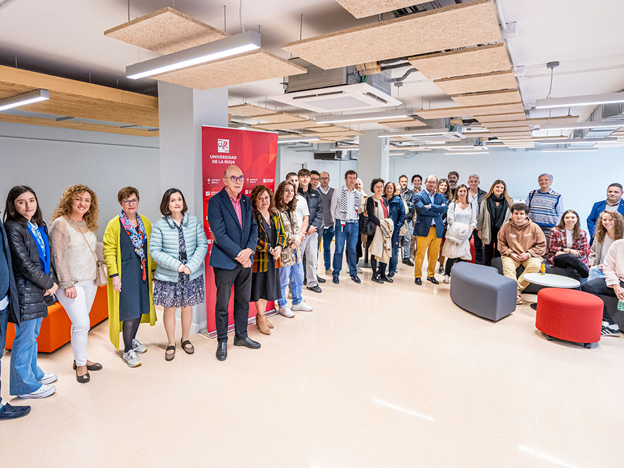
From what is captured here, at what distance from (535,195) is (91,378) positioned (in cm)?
661

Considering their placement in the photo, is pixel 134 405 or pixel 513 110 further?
pixel 513 110

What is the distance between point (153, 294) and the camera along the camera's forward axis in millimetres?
3636

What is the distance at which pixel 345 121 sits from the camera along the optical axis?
7.13m

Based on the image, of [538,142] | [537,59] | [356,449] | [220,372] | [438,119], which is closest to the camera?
[356,449]

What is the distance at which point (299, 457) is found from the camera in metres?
2.48

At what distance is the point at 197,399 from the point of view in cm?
305

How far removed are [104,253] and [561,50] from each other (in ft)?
17.4

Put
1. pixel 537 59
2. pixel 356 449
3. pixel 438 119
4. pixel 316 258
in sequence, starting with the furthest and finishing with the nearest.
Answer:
pixel 438 119 > pixel 316 258 > pixel 537 59 > pixel 356 449

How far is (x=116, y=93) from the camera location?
4.97 metres

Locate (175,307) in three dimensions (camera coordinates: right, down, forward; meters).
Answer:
(-1.31, 0.70, 3.70)

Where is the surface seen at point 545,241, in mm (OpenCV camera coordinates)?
(3359, 109, 5924)

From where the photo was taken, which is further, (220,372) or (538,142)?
(538,142)

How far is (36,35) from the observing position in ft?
12.8

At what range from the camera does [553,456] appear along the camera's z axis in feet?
8.55

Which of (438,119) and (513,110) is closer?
(513,110)

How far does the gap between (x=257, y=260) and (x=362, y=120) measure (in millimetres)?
3942

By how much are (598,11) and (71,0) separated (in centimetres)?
452

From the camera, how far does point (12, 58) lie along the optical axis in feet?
15.2

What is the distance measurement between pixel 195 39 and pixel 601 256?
5766mm

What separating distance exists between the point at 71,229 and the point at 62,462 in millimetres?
1673

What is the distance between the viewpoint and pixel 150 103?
537cm

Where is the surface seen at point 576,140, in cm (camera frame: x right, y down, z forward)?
(654, -233, 1021)
